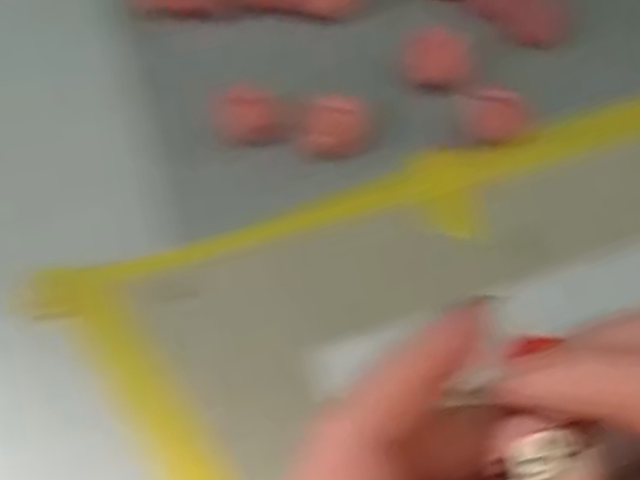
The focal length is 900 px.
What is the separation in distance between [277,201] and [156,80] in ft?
0.19

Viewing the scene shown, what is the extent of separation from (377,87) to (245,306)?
83 mm

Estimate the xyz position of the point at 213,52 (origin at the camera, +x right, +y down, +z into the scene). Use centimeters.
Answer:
(-3.6, -6.2, 29.5)

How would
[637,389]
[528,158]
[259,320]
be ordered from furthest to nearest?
1. [528,158]
2. [259,320]
3. [637,389]

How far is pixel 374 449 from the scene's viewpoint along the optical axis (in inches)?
7.30

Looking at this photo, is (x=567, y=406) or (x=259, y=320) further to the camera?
(x=259, y=320)

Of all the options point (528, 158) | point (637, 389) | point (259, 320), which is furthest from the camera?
point (528, 158)

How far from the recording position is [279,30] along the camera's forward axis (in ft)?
0.97

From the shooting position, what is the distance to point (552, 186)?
291mm

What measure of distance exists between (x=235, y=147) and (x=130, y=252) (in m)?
0.05

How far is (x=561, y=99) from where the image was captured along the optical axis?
0.30 meters

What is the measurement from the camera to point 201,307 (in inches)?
10.58

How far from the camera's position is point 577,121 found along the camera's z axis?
0.30 metres

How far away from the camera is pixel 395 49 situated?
0.29 m

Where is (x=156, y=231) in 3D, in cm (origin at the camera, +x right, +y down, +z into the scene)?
(-5.2, -0.3, 28.7)

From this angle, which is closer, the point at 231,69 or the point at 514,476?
the point at 514,476

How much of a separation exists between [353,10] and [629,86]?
96mm

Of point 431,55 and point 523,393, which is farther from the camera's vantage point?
point 431,55

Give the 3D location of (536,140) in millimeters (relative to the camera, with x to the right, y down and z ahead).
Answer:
(71, -33, 294)

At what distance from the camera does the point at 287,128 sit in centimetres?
29.0

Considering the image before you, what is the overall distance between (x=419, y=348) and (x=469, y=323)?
1.6 centimetres

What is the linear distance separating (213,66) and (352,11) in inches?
2.03

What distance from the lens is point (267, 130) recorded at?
29.1 cm
